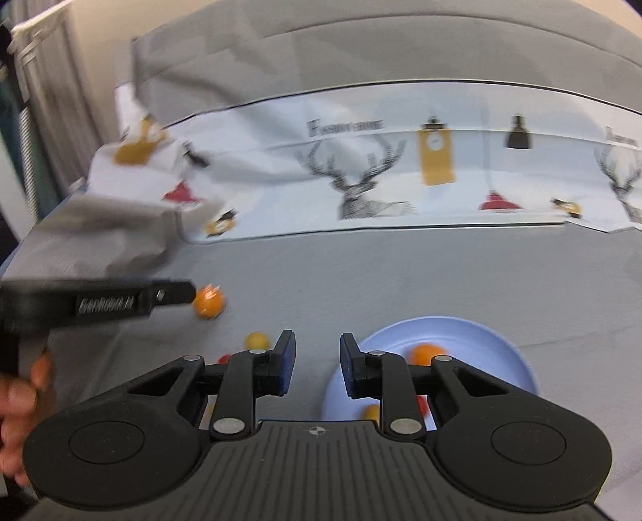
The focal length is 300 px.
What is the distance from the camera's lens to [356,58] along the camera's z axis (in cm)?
42.0

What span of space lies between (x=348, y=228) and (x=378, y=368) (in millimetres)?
369

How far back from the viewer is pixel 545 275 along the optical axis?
322 mm

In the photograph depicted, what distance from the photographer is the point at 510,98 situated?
39.1 cm

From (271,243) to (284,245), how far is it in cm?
2.2

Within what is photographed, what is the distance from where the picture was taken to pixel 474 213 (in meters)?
0.44

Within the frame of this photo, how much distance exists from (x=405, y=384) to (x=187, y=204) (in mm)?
457

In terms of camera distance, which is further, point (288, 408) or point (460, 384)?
point (288, 408)

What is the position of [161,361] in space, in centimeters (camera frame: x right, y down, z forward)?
(-19.3, 11.5, 32.1)

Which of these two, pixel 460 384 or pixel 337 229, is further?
pixel 337 229

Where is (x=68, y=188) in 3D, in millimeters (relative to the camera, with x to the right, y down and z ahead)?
(-648, -209, 551)

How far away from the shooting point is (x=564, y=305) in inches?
11.15

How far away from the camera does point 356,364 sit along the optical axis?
0.10 m

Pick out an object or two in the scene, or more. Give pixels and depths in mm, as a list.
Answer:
- worktop (401, 273): 376 mm
- blue plate (502, 341): 252 mm
- orange fruit (209, 303): 349 mm

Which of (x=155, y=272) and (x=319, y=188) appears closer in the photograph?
(x=155, y=272)

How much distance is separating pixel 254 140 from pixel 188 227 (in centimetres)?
19.7

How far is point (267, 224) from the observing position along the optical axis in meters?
0.50

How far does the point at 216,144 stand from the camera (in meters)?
0.50
